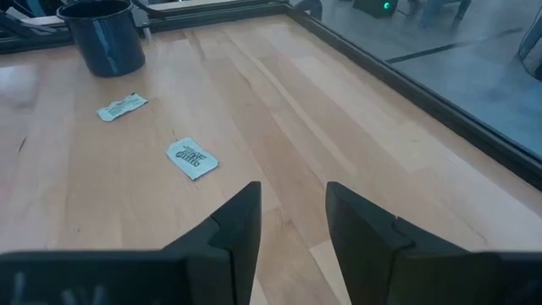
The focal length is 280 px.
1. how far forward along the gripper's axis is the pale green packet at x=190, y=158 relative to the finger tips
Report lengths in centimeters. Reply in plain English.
In the gripper's forward direction, the gap from the tips to the pale green packet at x=190, y=158 measures 18.8 centimeters.
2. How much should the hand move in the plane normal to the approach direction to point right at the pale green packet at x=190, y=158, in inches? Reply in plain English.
The alignment correction needed for the pale green packet at x=190, y=158 in the tool frame is 4.0 inches left and 2.2 inches down.
